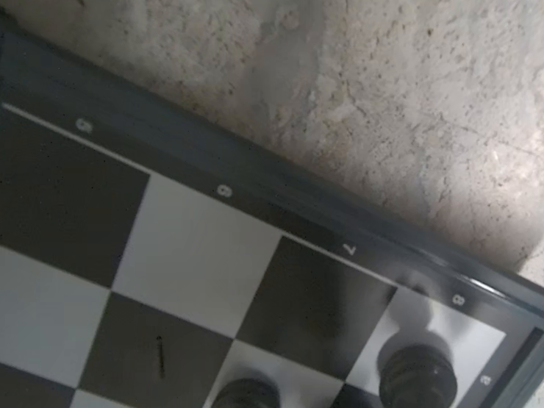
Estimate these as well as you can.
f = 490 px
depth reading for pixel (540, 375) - 10.5 cm.
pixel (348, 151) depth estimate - 11.8 cm.
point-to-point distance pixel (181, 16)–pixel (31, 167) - 4.0 cm.
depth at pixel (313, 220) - 10.1 cm.
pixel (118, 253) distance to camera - 11.6 cm.
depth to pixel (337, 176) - 12.1 cm.
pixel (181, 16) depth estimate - 11.5 cm.
